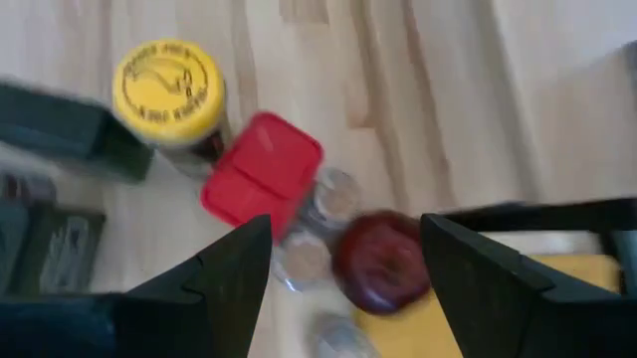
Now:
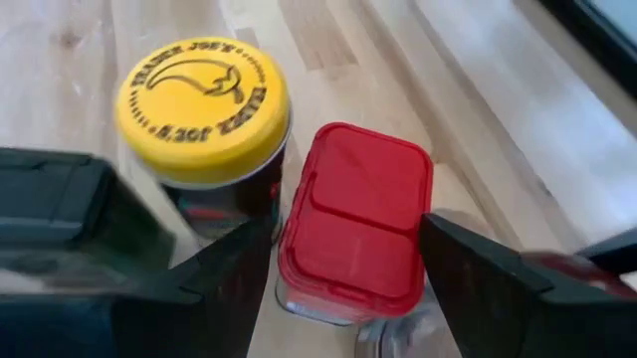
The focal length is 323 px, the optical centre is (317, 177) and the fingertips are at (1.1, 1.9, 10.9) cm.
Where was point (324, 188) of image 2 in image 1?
[242, 158]
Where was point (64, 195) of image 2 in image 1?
[79, 127]
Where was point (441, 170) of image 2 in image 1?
[367, 134]
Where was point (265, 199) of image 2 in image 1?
[210, 148]
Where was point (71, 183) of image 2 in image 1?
[83, 119]
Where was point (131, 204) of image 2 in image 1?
[121, 133]
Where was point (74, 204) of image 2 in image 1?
[86, 136]
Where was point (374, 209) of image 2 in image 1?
[270, 178]
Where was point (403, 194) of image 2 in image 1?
[292, 173]
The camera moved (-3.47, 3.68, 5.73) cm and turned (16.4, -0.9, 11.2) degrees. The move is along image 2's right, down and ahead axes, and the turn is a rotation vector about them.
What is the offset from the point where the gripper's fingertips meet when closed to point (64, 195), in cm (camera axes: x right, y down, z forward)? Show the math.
In image 1: (79, 127)
Lens distortion: small
Without the rotation = (79, 127) rotated by (-16.4, 0.9, -11.2) degrees = (87, 267)
Shift in y = 267 - 195 = 72 px
Pixels from centre = 267 - 177 = 90 px
Depth = (focal length * move down - pixels from centre * move ahead) / shift = (323 * 3.68 - 90 * 5.73) / 72 = (1188.64 - 515.7) / 72 = 672.94 / 72 = 9.3 cm
Right of the camera = (x - centre x) * depth / focal length = (64 - 317) * 9.3 / 323 = -7.3 cm
Down from the camera = (y - centre y) * depth / focal length = (195 - 177) * 9.3 / 323 = 0.5 cm
Offset = (right, down, depth) - fingertips = (-7.3, 0.5, 9.3) - (1.1, 1.9, 10.9) = (-8.4, -1.4, -1.6) cm
Would closing now pinch that exact spot? no
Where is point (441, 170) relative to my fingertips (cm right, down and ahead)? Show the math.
In image 1: (367, 134)
Lens distortion: small
Without the rotation = (367, 134) rotated by (-16.4, 0.9, -11.2) degrees = (372, 217)
Shift in x = 372 - 441 = -69 px
Pixels from centre = 372 - 317 = 55 px
Depth = (focal length * move right - pixels from centre * move ahead) / shift = (323 * (-3.47) - 55 * 5.73) / (-69) = (-1120.81 - 315.15) / (-69) = -1435.96 / (-69) = 20.8 cm
Right of the camera = (x - centre x) * depth / focal length = (441 - 317) * 20.8 / 323 = 8.0 cm
Down from the camera = (y - centre y) * depth / focal length = (170 - 177) * 20.8 / 323 = -0.5 cm
Offset = (right, down, depth) - fingertips = (8.0, -0.5, 20.8) - (1.1, 1.9, 10.9) = (6.9, -2.4, 9.9) cm
Would closing now pinch that exact spot? no
